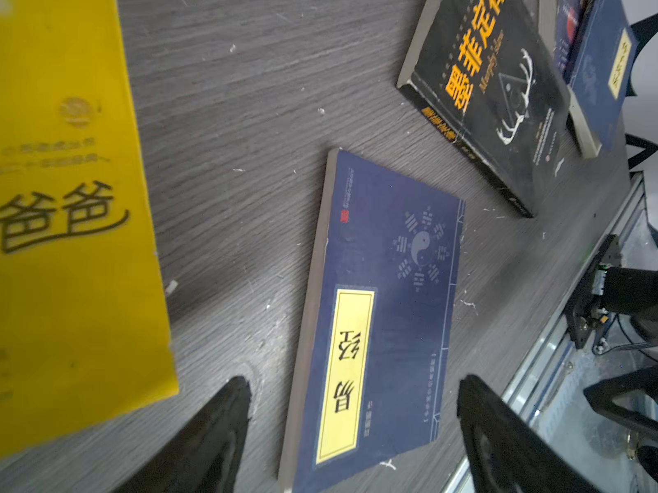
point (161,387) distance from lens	5 in
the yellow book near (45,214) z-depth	4 in
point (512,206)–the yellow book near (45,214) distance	13 in
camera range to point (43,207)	4 in
